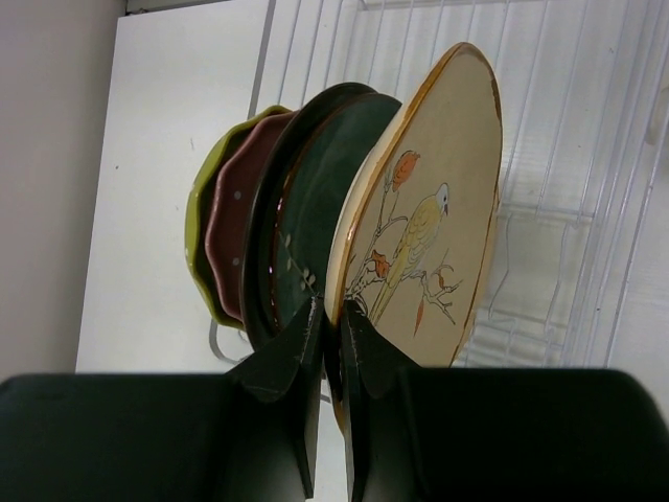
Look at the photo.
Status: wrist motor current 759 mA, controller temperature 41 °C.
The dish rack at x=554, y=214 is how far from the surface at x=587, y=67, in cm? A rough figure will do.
Estimated: 13cm.
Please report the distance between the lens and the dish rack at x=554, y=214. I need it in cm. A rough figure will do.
36cm.
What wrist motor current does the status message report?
759 mA
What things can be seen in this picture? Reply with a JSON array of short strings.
["cream plate with a bird design", "dark green dishes", "dusky pink wavy-edged dish", "yellow-green wavy-edged dish", "white wire dish rack", "white surface", "black gripper fingers"]
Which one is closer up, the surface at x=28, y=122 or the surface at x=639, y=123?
The surface at x=639, y=123 sits closer.
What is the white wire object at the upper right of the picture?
A dish rack
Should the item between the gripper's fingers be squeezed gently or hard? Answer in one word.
Gently
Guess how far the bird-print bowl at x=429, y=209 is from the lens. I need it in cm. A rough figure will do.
Close to 20cm.
